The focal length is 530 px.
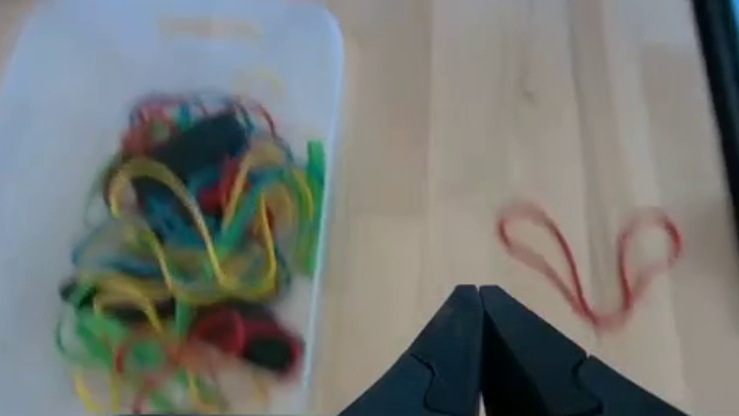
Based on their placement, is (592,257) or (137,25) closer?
(592,257)

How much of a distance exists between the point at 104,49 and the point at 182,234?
0.155 meters

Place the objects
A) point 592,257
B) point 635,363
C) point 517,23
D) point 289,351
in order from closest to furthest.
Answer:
point 289,351
point 635,363
point 592,257
point 517,23

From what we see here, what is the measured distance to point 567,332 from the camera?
27.4 cm

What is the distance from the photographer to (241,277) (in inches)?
9.97

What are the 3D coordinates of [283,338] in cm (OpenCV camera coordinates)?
(-3.9, 6.0, 24.5)

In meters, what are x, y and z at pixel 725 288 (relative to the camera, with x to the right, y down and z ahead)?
(0.204, 0.046, 0.283)

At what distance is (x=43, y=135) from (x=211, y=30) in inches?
4.58

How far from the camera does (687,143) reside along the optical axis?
31.8cm

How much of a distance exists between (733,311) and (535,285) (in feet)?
0.378

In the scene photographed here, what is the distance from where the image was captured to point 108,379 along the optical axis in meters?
0.261

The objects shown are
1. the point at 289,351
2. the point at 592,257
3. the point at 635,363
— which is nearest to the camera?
the point at 289,351

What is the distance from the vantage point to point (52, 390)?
10.35 inches

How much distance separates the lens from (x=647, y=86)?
0.334 m

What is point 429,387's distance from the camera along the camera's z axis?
2.51 inches

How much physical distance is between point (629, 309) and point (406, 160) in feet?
0.497

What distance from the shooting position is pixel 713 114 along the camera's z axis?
1.073 ft

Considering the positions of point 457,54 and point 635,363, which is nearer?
point 635,363

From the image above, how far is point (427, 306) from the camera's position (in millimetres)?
279

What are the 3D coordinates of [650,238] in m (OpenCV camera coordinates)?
(0.165, 0.018, 0.294)

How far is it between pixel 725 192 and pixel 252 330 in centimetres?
28.7

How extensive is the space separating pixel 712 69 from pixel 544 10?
121 millimetres

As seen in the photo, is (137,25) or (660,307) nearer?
(660,307)
